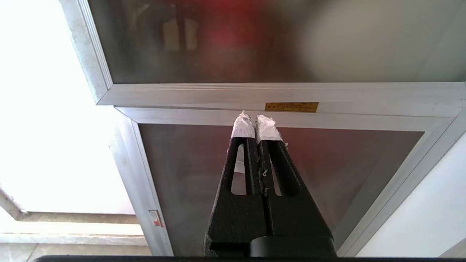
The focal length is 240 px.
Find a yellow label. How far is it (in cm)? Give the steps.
Pixel: (292, 106)
Edge pixels: (264, 107), (317, 107)
Size in the image = 317 - 264 = 53 px
Actual size: about 8.8 cm
Distance from the camera = focal length * actual size / size in the image = 240 * 8.8 / 53 = 39.8 cm
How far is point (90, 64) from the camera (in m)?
0.35
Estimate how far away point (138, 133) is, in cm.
42.5
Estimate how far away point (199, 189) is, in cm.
53.1
